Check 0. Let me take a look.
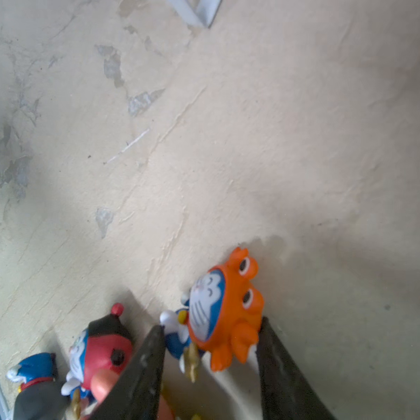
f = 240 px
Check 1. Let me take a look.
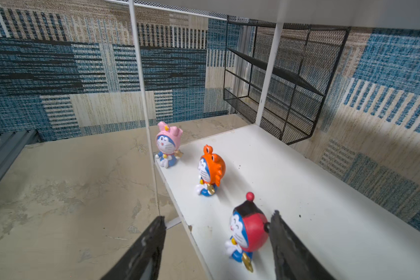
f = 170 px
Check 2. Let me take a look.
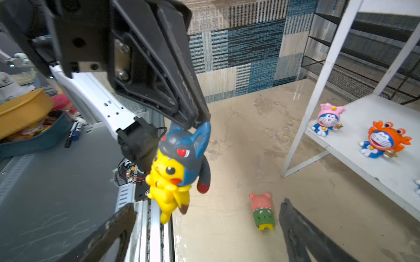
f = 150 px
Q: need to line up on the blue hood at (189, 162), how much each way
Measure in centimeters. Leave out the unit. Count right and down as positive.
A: -1, -3
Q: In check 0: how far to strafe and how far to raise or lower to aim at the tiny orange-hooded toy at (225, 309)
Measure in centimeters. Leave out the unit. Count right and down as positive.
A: 1, -2
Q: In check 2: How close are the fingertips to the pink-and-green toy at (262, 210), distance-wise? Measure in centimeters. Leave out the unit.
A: 25
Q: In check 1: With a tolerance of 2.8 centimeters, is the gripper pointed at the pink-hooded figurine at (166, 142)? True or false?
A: False.
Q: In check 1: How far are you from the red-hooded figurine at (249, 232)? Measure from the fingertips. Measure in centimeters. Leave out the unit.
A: 3
